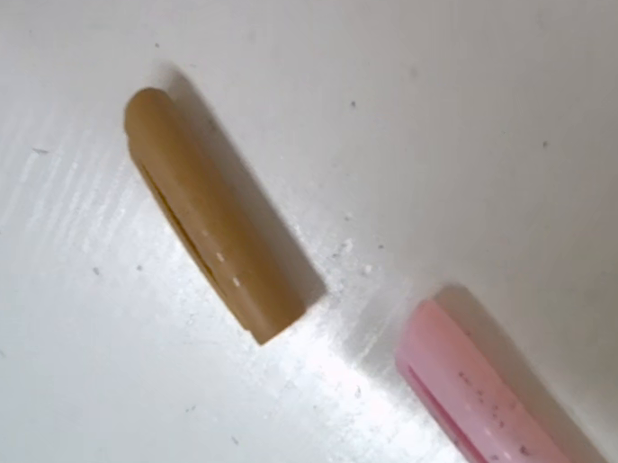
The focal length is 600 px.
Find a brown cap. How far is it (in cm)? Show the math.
Pixel: (201, 205)
Opposite edges: (130, 100), (282, 329)
Size in the image = √((282 − 130)² + (329 − 100)²) = 275 px
Physical size ≈ 5.7 cm
Distance from the camera = focal length × physical size ÷ size in the image = 600 × 5.7 ÷ 275 = 12.4 cm
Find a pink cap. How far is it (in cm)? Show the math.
Pixel: (446, 370)
Opposite edges: (470, 460), (528, 413)
Size in the image = √((528 − 470)² + (460 − 413)²) = 75 px
Physical size ≈ 1.6 cm
Distance from the camera = focal length × physical size ÷ size in the image = 600 × 1.6 ÷ 75 = 12.8 cm
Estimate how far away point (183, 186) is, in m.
0.132
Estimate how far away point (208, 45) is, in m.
0.135
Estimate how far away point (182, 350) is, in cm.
15.1
